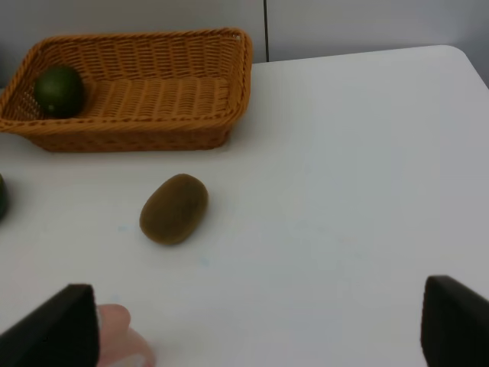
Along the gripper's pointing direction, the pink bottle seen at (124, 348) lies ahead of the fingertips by 17.9 cm.
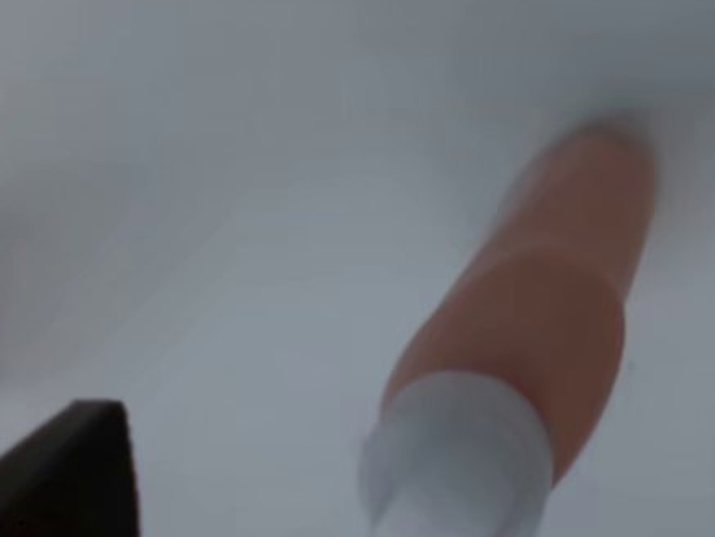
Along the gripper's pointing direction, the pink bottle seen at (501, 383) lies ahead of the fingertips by 2.8 cm.
